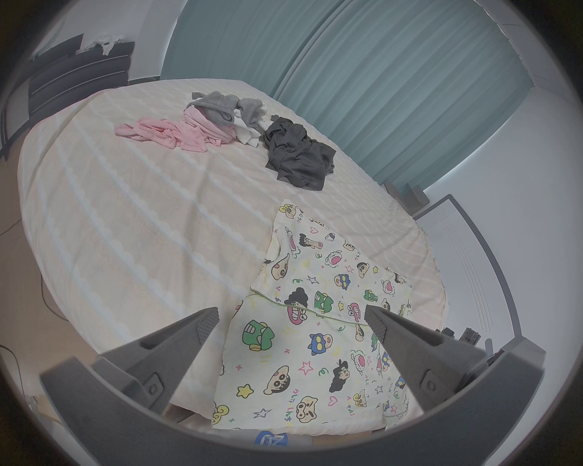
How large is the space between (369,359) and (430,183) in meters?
1.872

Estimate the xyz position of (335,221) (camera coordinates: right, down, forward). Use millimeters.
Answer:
(138, -38, 483)

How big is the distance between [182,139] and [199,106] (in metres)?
0.107

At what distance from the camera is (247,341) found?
0.625 ft

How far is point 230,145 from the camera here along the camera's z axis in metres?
0.412

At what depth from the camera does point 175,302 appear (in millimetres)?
173

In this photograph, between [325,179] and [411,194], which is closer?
[325,179]

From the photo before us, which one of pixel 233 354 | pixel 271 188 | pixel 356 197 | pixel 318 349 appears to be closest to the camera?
pixel 233 354

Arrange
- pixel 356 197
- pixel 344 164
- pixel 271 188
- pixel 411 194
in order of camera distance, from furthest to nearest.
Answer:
pixel 411 194
pixel 344 164
pixel 356 197
pixel 271 188

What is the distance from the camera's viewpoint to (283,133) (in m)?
0.444

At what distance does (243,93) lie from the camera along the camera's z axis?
739mm

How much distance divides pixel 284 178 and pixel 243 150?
0.153 metres

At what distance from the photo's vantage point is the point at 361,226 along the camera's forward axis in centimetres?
57.2

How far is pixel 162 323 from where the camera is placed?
15.0 cm

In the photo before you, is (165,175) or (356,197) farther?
(356,197)

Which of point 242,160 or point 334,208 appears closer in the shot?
point 242,160

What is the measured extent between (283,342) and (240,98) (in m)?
1.046

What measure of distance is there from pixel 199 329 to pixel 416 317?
28.09 inches

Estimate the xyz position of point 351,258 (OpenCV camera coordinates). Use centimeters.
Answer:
(16.5, 6.8, 41.4)

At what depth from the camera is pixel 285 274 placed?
283 mm

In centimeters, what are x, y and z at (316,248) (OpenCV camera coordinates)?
(5.8, 3.5, 36.8)

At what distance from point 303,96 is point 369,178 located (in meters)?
0.926

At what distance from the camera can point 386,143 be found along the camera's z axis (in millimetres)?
1195
